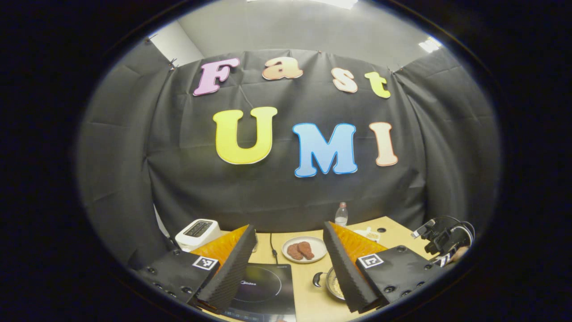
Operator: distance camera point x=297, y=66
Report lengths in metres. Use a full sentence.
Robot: Point x=297, y=66 has a depth from the camera of 0.784 m.
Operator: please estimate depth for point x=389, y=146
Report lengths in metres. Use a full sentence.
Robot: The camera's distance to point x=389, y=146 comes out to 0.743 m.
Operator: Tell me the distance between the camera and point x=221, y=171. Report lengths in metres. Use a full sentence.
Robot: Point x=221, y=171 has a depth from the camera of 0.701 m.
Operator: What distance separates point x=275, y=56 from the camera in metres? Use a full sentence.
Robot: Point x=275, y=56 sits 0.786 m from the camera.
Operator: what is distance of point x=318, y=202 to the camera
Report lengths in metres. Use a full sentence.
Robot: The estimated depth of point x=318, y=202 from the camera is 0.743 m.
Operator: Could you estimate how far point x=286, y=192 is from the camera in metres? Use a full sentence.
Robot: Along the camera's viewing axis, point x=286, y=192 is 0.733 m out.
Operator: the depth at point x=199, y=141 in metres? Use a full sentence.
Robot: The range from the camera to point x=199, y=141 is 0.689 m.
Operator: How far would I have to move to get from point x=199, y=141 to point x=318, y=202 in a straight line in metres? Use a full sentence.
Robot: The vector from point x=199, y=141 to point x=318, y=202 has a length of 0.771 m.
